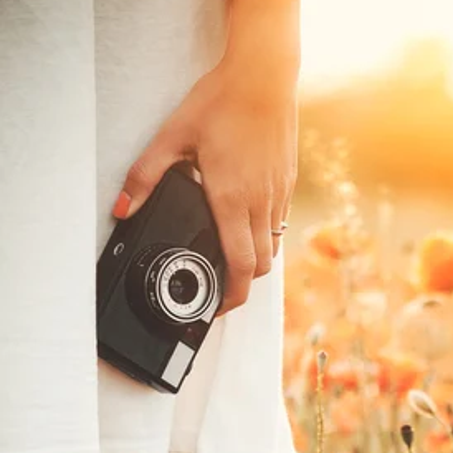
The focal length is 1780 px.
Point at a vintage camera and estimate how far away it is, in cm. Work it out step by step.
Pixel: (159, 285)
Edges: (141, 381), (182, 166)
Size in pixels = √((182 - 141)² + (381 - 166)²) = 219 px
True size ≈ 12.3 cm
Distance from the camera = focal length · true size / size in pixels = 1780 · 12.3 / 219 = 100.0 cm
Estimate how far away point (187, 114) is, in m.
0.98
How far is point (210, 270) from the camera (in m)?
1.00
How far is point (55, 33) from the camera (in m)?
0.94
